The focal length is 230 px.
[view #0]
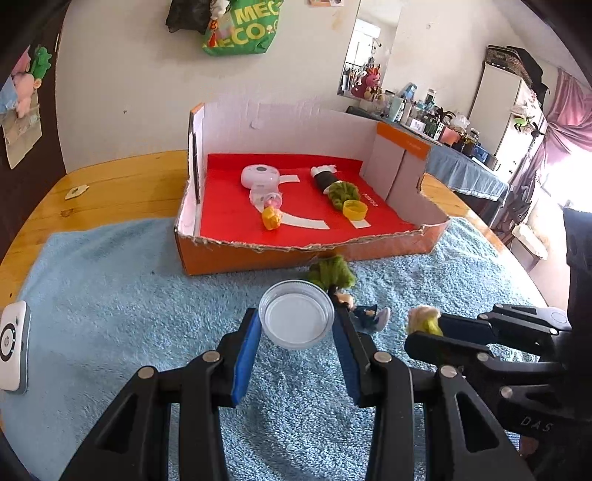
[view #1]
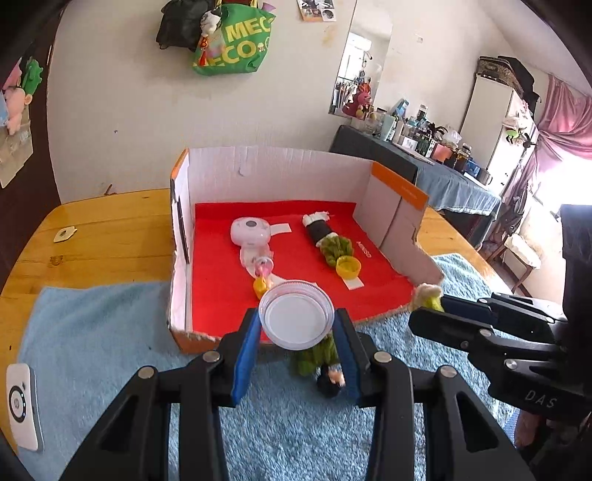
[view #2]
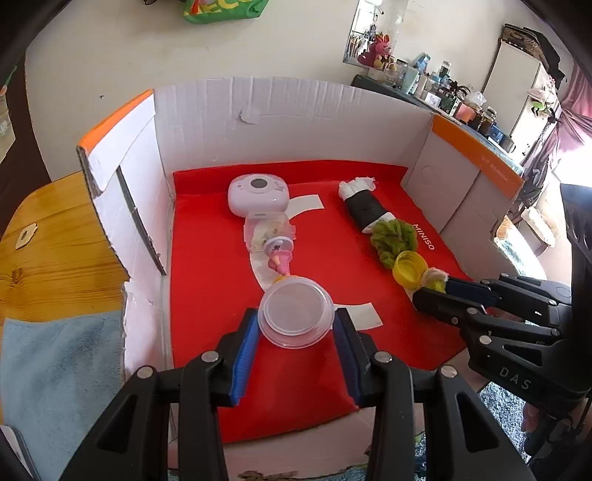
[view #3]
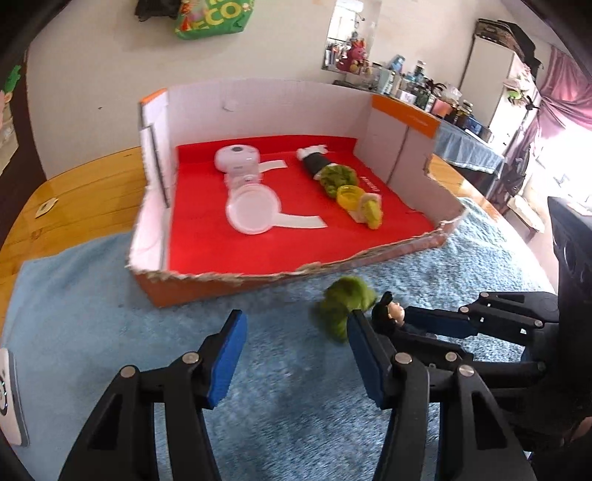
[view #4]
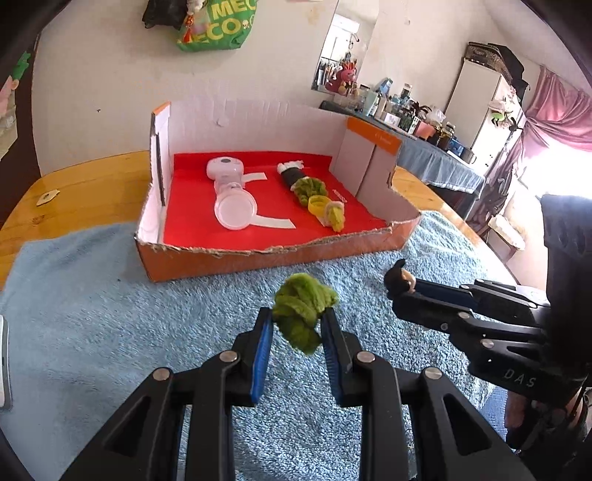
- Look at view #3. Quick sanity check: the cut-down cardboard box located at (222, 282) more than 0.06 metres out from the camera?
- Yes.
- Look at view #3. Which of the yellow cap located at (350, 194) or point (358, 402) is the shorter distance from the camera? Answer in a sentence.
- Checking the yellow cap located at (350, 194) against point (358, 402), the one with less depth is point (358, 402).
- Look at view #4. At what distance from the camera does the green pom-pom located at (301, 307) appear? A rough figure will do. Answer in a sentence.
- Looking through the camera, the green pom-pom located at (301, 307) is about 0.11 metres away.
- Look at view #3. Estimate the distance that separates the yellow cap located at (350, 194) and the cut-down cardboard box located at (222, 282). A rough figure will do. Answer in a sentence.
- The real-world distance between the yellow cap located at (350, 194) and the cut-down cardboard box located at (222, 282) is approximately 0.17 metres.
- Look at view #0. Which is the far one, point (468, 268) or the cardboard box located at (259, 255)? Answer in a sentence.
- As for point (468, 268) and the cardboard box located at (259, 255), the farther away is point (468, 268).
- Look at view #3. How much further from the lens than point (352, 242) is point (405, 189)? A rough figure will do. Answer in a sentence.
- The camera's distance to point (405, 189) is greater than its distance to point (352, 242) by 0.06 metres.
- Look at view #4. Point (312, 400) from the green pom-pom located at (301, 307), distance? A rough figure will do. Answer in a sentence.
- The 3D distance between point (312, 400) and the green pom-pom located at (301, 307) comes to 0.07 metres.
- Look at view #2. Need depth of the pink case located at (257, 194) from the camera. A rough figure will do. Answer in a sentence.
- Measured from the camera, the pink case located at (257, 194) is 0.17 metres away.
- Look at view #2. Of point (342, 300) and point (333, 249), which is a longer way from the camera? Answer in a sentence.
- Of point (342, 300) and point (333, 249), the one farther from the camera is point (333, 249).
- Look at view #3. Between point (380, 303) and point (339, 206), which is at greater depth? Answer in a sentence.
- Of point (380, 303) and point (339, 206), the more distant from the viewpoint is point (339, 206).
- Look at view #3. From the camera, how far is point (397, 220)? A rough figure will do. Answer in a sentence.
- The camera is separated from point (397, 220) by 0.22 metres.
